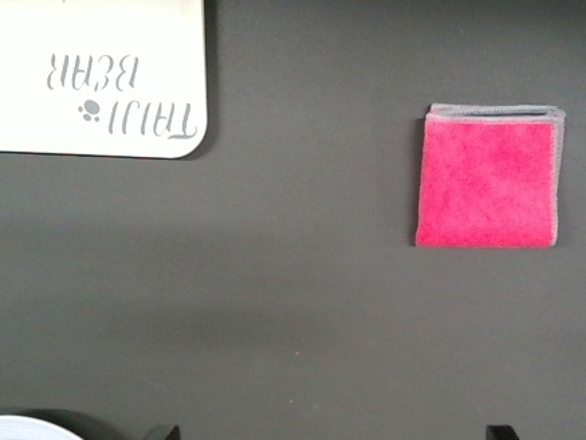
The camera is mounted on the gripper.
The physical width of the pink cloth at (x=490, y=181) comes out to 11.6 cm.
From the lens, the pink cloth at (x=490, y=181) is about 44.4 cm away.
